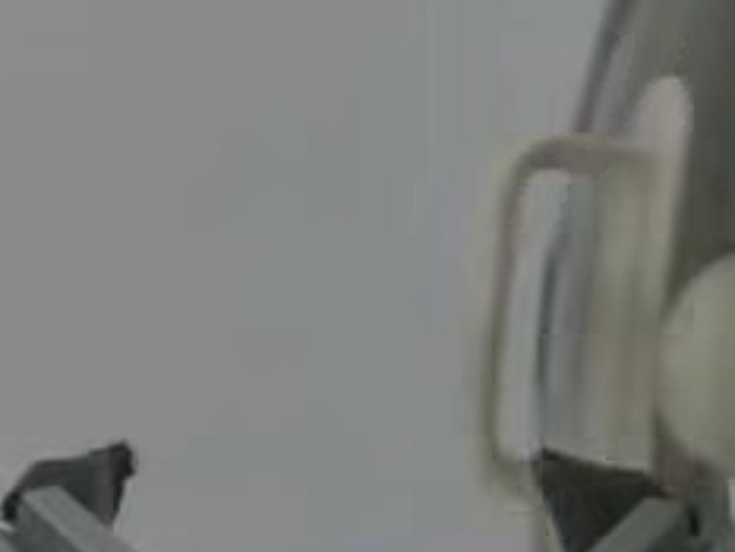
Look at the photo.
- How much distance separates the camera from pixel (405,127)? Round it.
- about 58 centimeters
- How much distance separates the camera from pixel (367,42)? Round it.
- about 58 centimeters
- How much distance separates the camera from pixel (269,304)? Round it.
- about 58 centimeters
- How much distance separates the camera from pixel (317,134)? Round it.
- about 58 centimeters
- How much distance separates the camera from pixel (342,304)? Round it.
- about 59 centimeters
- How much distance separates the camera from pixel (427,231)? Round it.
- about 59 centimeters
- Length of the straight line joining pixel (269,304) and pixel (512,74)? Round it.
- about 19 centimeters
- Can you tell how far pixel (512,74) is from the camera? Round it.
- about 59 centimeters
